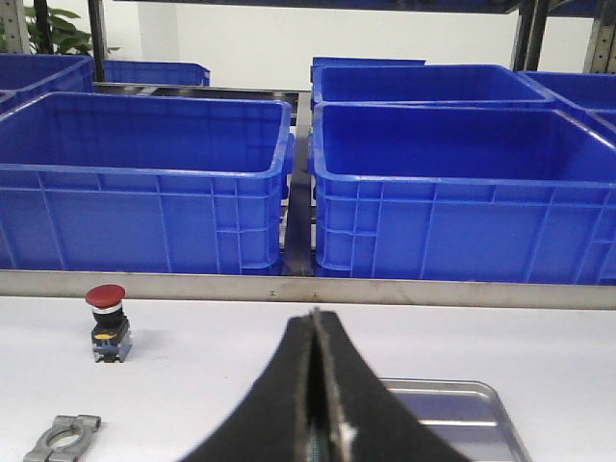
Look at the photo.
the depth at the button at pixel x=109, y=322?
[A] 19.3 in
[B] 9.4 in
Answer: A
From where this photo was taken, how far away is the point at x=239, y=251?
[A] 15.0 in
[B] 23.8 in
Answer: B
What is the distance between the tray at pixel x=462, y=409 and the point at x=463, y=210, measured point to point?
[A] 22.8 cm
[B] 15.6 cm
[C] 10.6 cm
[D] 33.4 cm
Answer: A
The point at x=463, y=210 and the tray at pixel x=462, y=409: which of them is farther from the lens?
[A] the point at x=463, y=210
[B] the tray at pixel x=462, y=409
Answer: A
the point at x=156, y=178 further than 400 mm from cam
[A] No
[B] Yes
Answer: B
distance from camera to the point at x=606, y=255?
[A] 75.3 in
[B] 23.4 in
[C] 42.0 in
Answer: B
